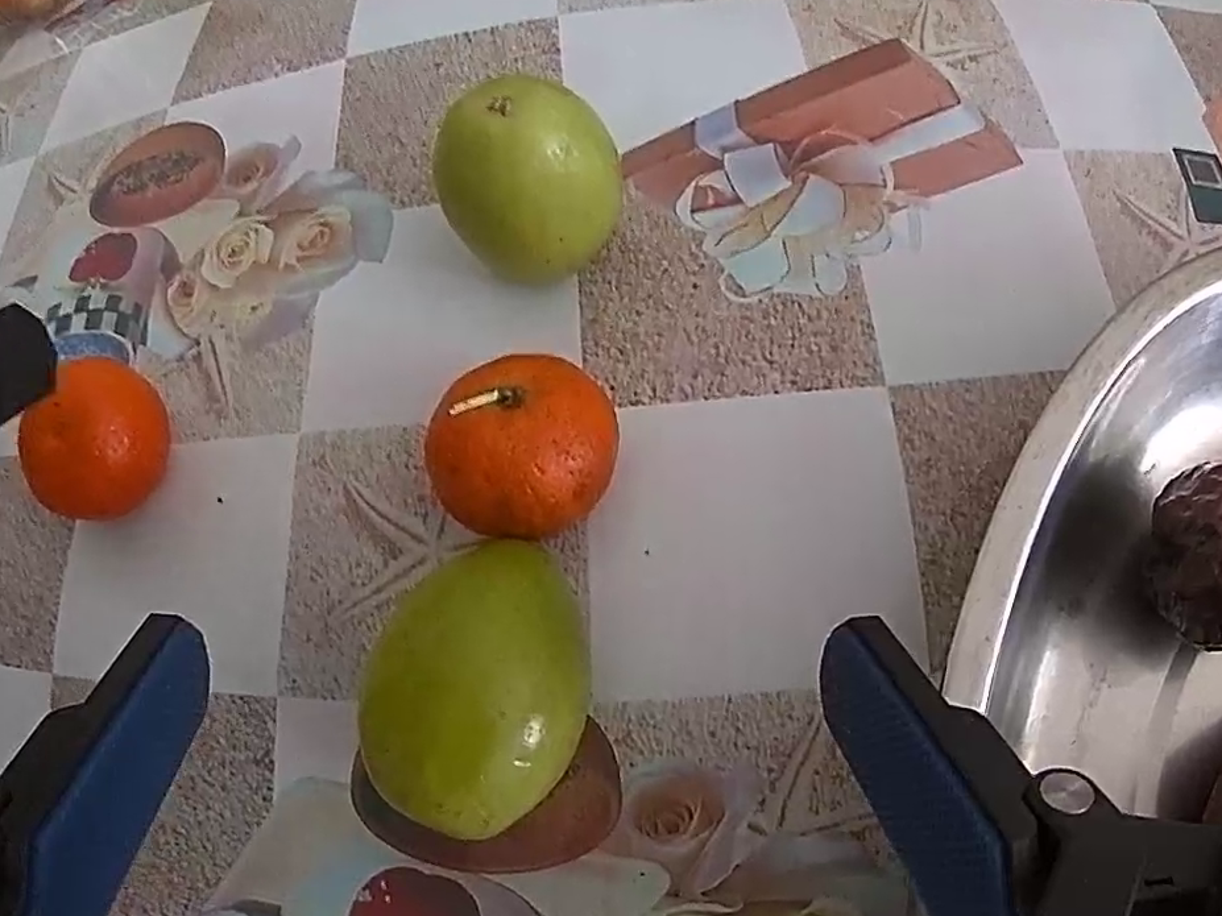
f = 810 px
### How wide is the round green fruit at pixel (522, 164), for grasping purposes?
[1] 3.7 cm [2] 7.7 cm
[1]

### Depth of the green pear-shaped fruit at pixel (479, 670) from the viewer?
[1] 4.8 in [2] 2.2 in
[1]

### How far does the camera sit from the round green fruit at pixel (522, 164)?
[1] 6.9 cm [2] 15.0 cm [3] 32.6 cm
[2]

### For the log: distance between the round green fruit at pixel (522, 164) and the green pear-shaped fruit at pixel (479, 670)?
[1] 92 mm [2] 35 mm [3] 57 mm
[1]

